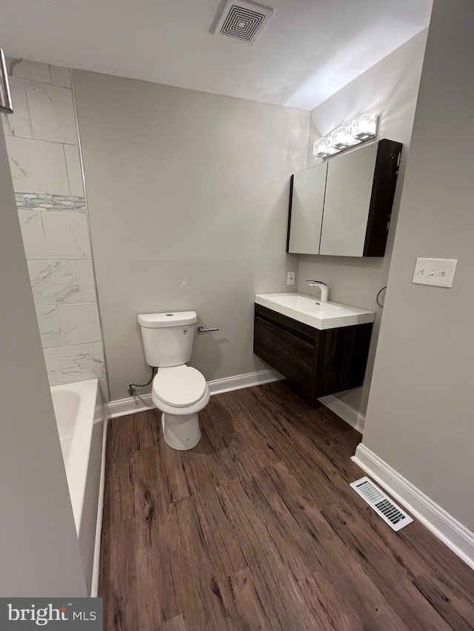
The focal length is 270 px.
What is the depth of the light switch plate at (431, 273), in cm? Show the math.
Edges: (413, 273), (455, 273)
Physical size: about 18.2 cm
Size in pixels = 455 - 413 = 42 px
Distance from the camera = focal length * physical size / size in pixels = 270 * 18.2 / 42 = 117.0 cm
